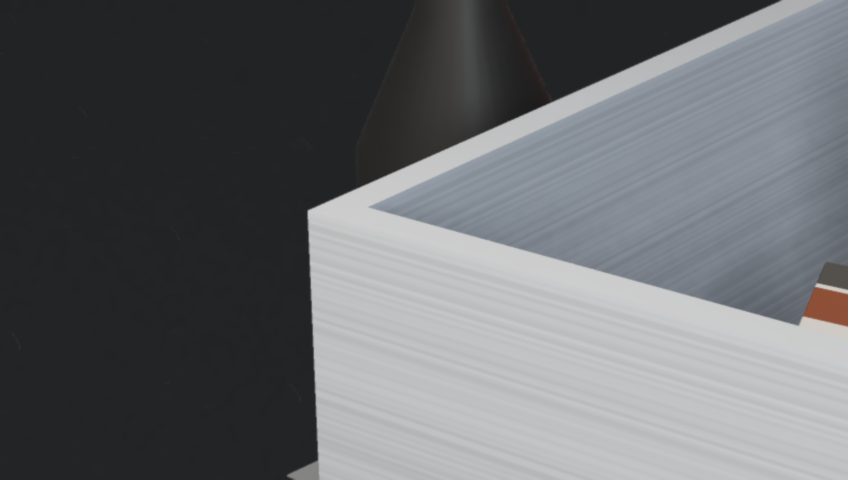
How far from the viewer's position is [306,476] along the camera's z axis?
1075 millimetres

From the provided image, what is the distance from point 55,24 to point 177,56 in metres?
0.273

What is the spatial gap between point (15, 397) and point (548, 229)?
1.969 meters

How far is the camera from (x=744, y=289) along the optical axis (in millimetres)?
939

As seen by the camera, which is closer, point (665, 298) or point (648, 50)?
point (665, 298)

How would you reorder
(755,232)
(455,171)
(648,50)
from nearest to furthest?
(455,171)
(755,232)
(648,50)

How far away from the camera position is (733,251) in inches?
36.47

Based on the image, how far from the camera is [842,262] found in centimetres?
99.4

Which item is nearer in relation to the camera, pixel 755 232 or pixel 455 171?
pixel 455 171

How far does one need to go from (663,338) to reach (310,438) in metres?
1.961

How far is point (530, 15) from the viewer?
13.073 ft

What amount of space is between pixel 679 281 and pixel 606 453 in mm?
204

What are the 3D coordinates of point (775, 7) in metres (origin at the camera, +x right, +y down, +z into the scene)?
(0.127, -0.084, 0.931)

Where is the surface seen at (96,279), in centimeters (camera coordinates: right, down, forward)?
(-38.7, 4.7, 303.2)

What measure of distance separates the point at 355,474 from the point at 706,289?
0.642 ft

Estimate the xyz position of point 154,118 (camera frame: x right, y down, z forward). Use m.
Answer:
(-0.375, -0.169, 3.570)

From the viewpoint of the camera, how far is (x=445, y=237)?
73.0 cm

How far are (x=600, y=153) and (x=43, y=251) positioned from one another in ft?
7.656

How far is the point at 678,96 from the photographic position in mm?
874

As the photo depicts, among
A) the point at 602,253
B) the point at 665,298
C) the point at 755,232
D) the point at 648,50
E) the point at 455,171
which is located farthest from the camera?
the point at 648,50

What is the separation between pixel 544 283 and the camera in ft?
2.301

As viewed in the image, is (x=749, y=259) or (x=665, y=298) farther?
(x=749, y=259)

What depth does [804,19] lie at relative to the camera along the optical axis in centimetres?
93.0
